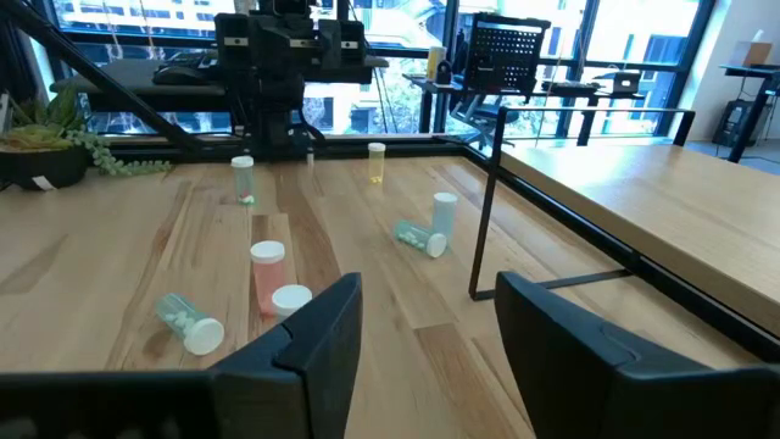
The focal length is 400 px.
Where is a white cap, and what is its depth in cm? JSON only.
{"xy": [266, 251], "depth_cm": 31.3}
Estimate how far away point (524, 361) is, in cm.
8.7
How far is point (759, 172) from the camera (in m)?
0.311
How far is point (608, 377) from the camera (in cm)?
5.9
